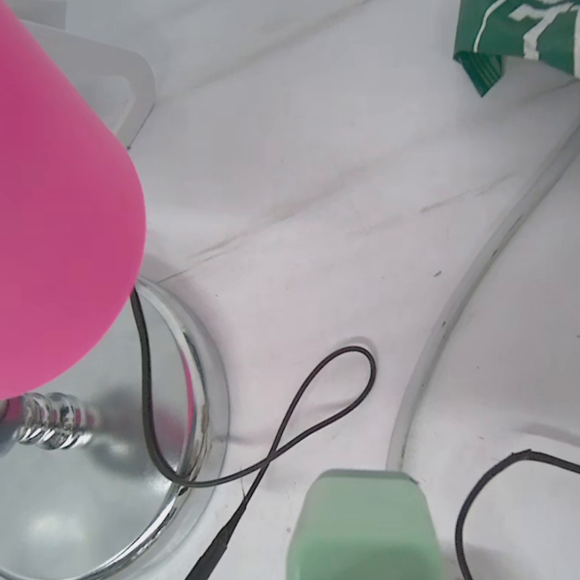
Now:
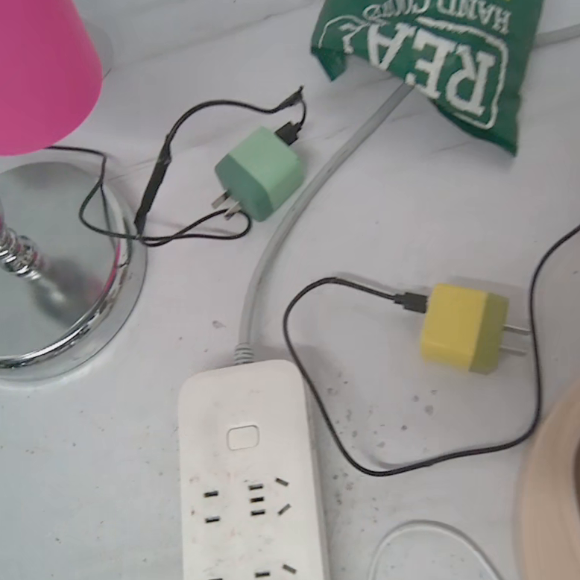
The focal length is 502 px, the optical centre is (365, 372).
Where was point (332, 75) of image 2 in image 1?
[483, 88]
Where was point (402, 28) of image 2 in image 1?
out of view
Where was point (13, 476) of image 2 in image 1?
out of view
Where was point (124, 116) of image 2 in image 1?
[178, 179]
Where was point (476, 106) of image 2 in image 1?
out of view
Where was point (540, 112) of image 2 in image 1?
out of view
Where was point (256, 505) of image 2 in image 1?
out of view
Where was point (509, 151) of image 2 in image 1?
out of view
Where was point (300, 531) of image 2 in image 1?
out of view
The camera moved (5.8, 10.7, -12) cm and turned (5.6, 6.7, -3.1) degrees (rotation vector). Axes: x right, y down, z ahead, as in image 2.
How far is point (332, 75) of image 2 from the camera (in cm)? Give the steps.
In image 1: (483, 88)
Lens distortion: small, but non-square pixels can throw off triangulation
Depth by eye ≈ 37.2 cm
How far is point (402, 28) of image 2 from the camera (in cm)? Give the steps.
In image 1: out of view, so can't triangulate
Depth by eye ≈ 31.1 cm
